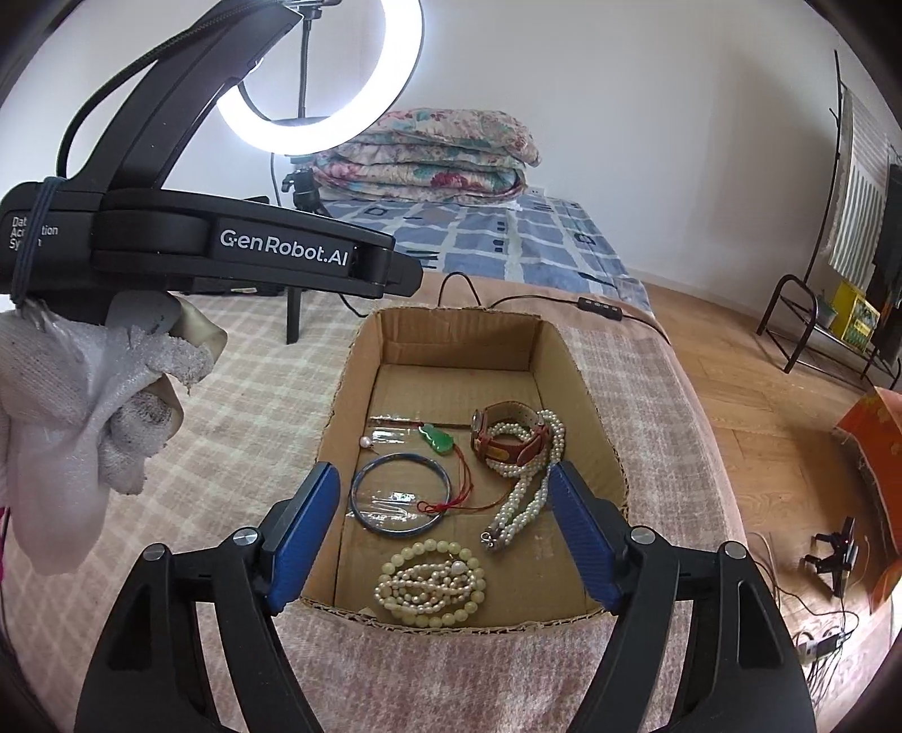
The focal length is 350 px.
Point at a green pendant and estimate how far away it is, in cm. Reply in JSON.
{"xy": [440, 441], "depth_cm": 26.6}
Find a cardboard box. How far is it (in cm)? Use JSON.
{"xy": [418, 365], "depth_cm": 34.1}
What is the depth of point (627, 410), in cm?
30.3
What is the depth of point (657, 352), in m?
0.379
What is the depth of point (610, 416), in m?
0.297
